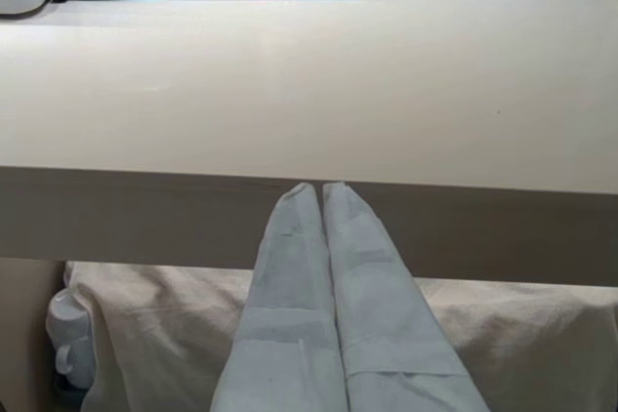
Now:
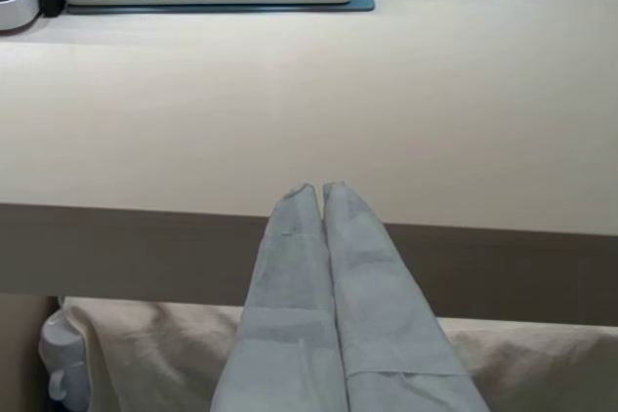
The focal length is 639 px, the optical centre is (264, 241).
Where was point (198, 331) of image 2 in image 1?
[200, 307]
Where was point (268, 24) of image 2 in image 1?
[266, 8]
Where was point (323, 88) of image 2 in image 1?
[318, 65]
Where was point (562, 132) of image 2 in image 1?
[542, 103]
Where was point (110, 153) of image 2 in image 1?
[119, 123]
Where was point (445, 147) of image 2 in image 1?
[432, 117]
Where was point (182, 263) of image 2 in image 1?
[186, 224]
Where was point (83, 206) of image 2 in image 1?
[95, 169]
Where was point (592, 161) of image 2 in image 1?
[568, 129]
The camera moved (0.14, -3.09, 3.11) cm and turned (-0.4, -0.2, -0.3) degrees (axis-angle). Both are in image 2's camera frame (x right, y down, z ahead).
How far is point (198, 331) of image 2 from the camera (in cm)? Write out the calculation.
Same point in image 1: (200, 307)
Lens distortion: small
Corrected for the turn = (200, 307) rotated by (0.4, 0.2, 0.3) degrees = (202, 302)
Parallax in y = 302 - 331 = -29 px
Pixels from centre = 302 - 241 = 61 px
Depth = (focal length * move down - pixels from centre * move ahead) / parallax = (639 * (-3.09) - 61 * 3.11) / (-29) = (-1974.51 - 189.71) / (-29) = -2164.22 / (-29) = 74.6 cm
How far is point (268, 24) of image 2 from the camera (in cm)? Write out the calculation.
Same point in image 1: (266, 8)
Lens distortion: small
Corrected for the turn = (266, 8) rotated by (0.4, 0.2, 0.3) degrees = (269, 3)
Parallax in y = 3 - 24 = -21 px
Pixels from centre = 3 - 241 = -238 px
Depth = (focal length * move down - pixels from centre * move ahead) / parallax = (639 * (-3.09) - (-238) * 3.11) / (-21) = (-1974.51 - (-740.18)) / (-21) = -1234.33 / (-21) = 58.8 cm
